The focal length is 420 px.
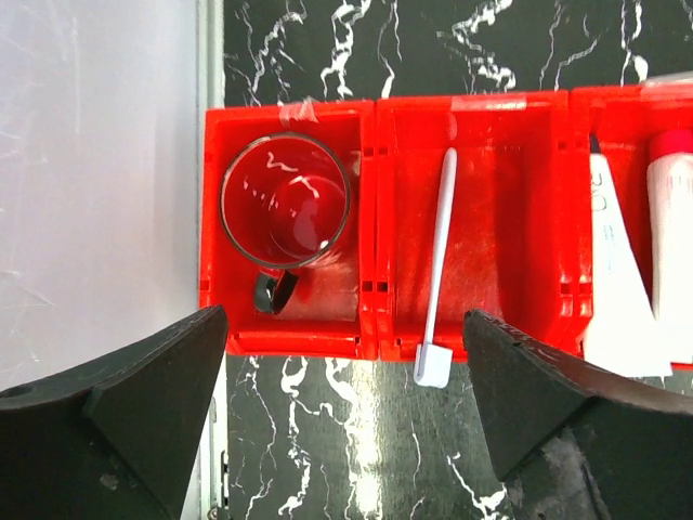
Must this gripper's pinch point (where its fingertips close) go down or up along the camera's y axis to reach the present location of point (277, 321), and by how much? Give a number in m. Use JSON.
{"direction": "down", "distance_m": 0.027}

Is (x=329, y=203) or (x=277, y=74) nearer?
(x=329, y=203)

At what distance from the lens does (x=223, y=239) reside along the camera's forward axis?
0.30 metres

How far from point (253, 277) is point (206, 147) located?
0.343ft

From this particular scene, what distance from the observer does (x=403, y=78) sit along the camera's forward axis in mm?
354

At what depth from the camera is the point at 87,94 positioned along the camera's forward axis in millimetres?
278

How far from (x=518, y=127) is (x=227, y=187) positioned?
0.665 feet

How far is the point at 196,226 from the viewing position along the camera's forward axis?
43.1 cm

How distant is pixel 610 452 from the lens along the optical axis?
66 mm

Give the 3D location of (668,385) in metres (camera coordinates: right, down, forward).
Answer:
(0.241, 0.091, 0.313)

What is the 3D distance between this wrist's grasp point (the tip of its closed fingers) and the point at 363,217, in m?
0.13

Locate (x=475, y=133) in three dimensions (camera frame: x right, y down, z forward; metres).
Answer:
(0.094, -0.095, 0.308)

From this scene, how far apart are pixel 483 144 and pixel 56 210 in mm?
300

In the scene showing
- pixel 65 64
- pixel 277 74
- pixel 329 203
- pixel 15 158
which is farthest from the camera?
pixel 277 74

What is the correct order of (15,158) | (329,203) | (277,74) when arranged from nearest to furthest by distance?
(15,158)
(329,203)
(277,74)

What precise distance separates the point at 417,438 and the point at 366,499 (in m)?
0.07

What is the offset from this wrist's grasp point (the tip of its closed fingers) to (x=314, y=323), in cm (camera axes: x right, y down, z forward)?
(-2.5, 2.8, 18.9)

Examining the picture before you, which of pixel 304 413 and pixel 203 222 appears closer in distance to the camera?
pixel 203 222

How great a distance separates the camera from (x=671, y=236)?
27.9 cm

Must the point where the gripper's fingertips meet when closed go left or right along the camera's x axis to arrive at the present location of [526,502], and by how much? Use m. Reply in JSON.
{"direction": "right", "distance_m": 0.043}

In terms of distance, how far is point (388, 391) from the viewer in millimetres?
344

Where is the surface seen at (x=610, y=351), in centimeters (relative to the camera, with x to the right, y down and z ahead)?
(17.1, 5.7, 27.3)

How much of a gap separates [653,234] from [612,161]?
0.07m

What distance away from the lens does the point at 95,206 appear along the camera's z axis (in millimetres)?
286

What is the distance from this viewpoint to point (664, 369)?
26.1 centimetres

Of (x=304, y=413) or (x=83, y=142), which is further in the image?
(x=304, y=413)

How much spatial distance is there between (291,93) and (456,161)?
155 mm
